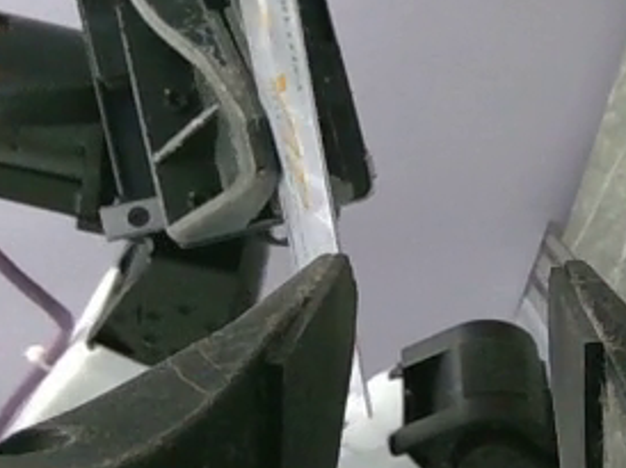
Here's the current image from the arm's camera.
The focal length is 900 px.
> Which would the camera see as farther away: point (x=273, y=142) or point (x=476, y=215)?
point (x=476, y=215)
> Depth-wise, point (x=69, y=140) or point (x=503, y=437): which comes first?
point (x=69, y=140)
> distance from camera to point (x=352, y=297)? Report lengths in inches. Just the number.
6.1
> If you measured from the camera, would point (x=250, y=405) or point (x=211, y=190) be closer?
point (x=250, y=405)
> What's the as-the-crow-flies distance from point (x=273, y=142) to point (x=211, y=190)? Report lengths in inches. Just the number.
2.2
